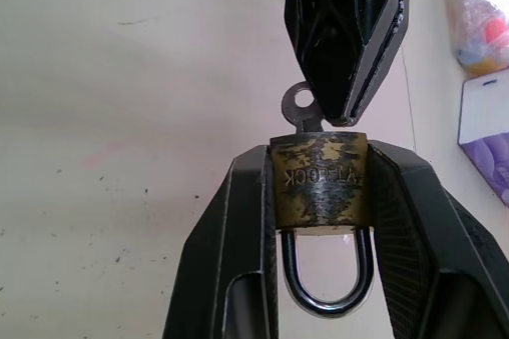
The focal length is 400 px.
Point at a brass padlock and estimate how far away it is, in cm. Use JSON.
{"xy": [322, 185], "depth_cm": 8.9}
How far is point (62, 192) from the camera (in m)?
0.138
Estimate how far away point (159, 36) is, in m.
0.179
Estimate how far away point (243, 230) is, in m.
0.066
